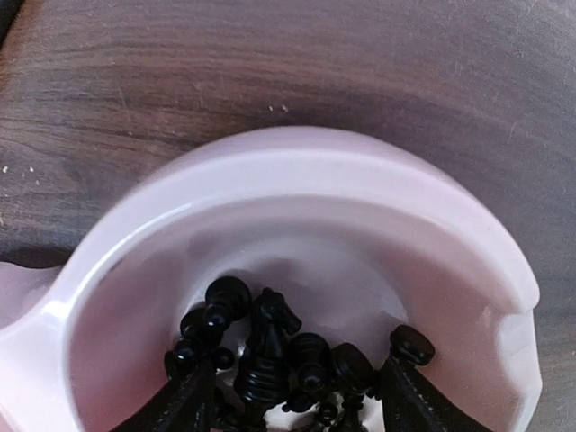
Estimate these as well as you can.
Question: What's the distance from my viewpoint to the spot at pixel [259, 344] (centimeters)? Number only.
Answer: 8.9

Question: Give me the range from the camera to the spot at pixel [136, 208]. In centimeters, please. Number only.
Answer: 5.3

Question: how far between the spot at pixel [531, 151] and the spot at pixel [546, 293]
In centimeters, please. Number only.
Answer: 6.7

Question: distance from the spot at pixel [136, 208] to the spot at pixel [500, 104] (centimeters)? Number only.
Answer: 13.3

